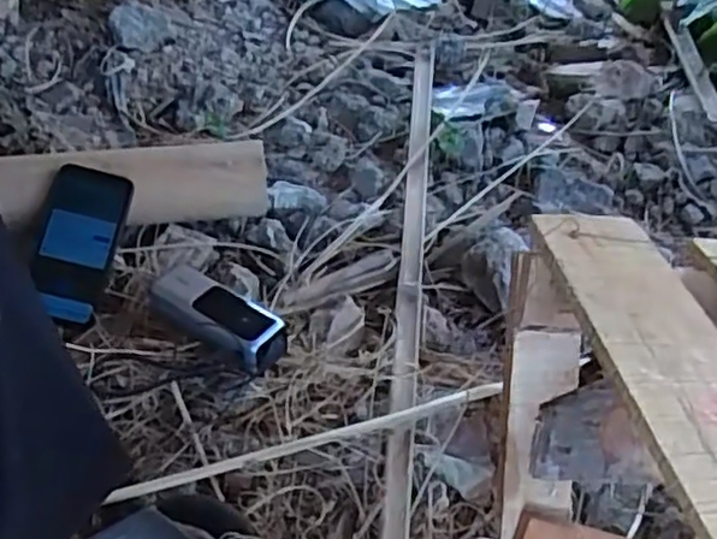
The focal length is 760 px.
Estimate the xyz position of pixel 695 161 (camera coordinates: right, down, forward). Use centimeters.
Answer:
(46.9, -15.0, 105.4)

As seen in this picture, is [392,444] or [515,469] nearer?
[515,469]

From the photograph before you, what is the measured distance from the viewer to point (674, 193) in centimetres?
101.7

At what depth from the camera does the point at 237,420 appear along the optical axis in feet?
2.428

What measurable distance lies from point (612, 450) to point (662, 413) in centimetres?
13.8

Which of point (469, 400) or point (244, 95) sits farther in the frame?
point (244, 95)

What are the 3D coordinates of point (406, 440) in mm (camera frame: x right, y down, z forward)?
(45, 161, 709)

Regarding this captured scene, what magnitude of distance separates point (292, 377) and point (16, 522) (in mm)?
354

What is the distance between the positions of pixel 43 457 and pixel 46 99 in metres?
0.799

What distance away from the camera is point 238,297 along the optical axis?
0.797m

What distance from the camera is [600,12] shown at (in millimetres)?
1444

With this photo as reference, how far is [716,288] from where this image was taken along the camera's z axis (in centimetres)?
48.7

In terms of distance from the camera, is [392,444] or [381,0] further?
[381,0]

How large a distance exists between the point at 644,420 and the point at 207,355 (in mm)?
497

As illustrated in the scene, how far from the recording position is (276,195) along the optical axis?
0.979m

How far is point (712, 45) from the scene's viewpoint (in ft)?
4.364

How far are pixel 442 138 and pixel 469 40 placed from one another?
40.1 centimetres

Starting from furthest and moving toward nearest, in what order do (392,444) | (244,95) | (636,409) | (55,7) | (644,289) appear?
(55,7), (244,95), (392,444), (644,289), (636,409)

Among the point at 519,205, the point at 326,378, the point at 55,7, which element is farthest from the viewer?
the point at 55,7

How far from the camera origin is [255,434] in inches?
28.68

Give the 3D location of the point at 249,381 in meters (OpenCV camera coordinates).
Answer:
(-0.108, 0.112, 0.754)

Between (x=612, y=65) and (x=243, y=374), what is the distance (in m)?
0.801

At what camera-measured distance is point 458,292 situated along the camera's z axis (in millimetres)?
881
